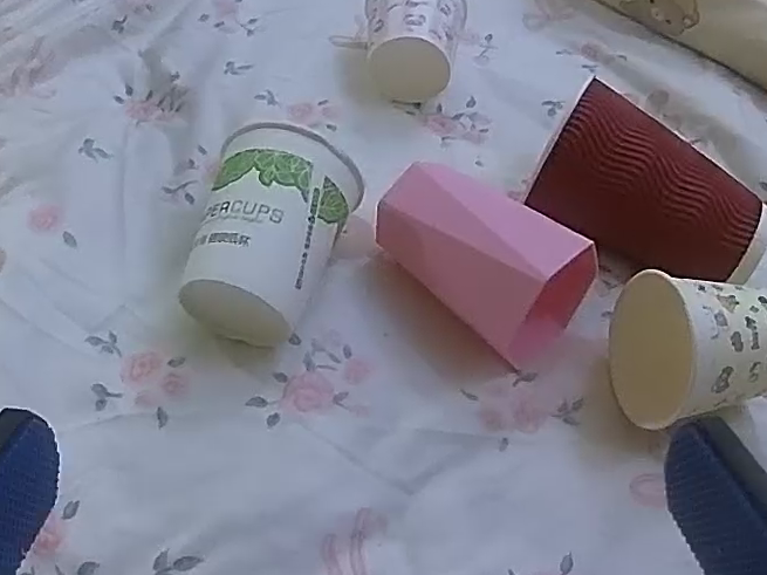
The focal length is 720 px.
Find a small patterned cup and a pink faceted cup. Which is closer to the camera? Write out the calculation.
Small patterned cup: pixel (415, 31), depth ≈ 43.0 cm
Pink faceted cup: pixel (479, 260), depth ≈ 30.8 cm
Comparison: 30.8 < 43.0
Closer: pink faceted cup
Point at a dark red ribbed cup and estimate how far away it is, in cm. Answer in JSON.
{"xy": [641, 199], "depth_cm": 34.9}
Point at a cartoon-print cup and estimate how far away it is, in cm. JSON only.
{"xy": [699, 347], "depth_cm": 26.5}
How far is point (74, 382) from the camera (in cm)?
29.0
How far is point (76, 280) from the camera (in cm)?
32.4
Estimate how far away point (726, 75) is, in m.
0.51
